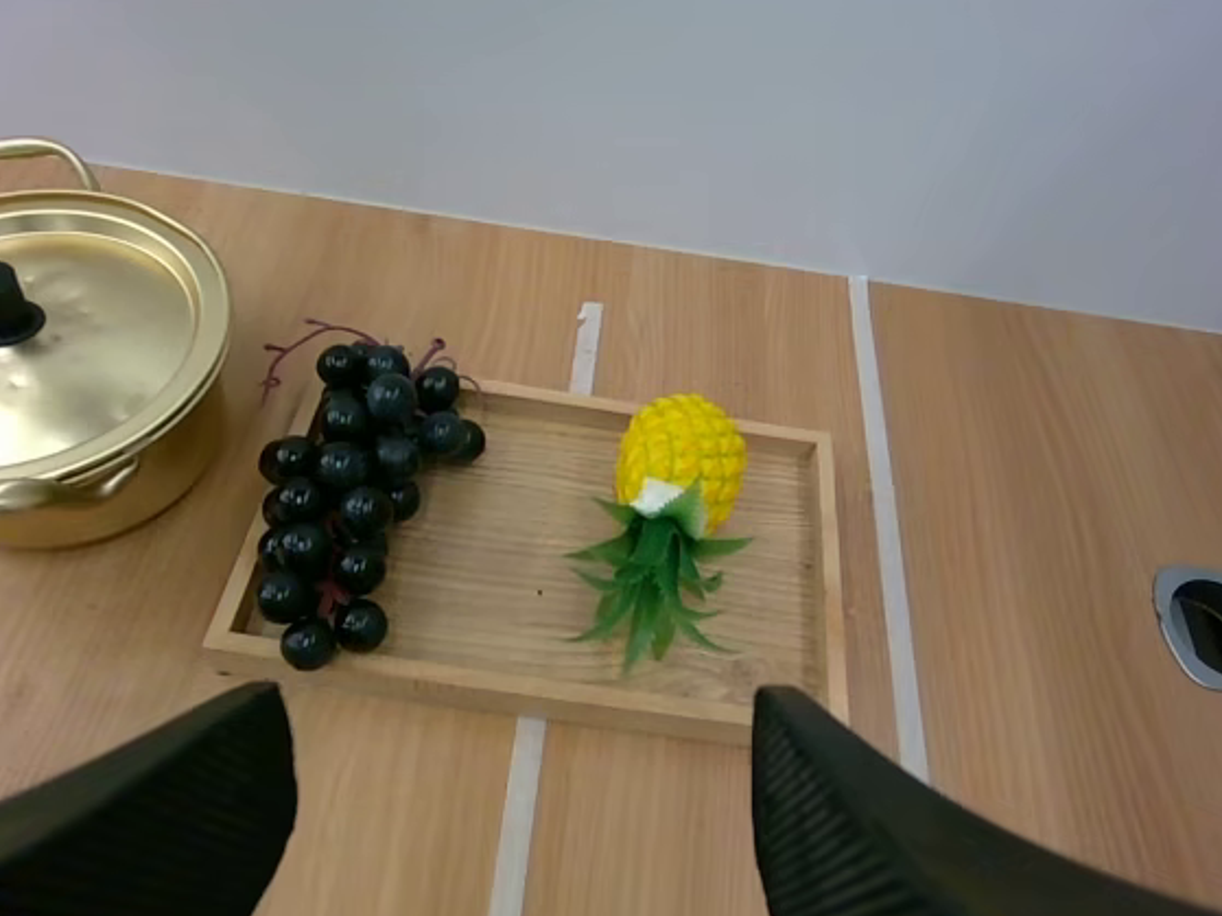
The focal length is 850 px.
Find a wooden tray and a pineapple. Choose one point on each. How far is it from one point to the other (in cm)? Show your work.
Wooden tray: pixel (484, 600), depth ≈ 37.2 cm
Pineapple: pixel (683, 451), depth ≈ 35.8 cm
Gap in the image plane ≈ 10.8 cm
Depth gap = 37.2 − 35.8 = 1.4 cm
Total distance = √(gap in the image plane² + depth gap²) = √(10.8² + 1.4²) = 10.9 cm
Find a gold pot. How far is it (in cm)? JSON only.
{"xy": [71, 311], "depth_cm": 35.1}
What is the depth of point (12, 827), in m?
0.072
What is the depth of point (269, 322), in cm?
46.0
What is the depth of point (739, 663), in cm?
36.9
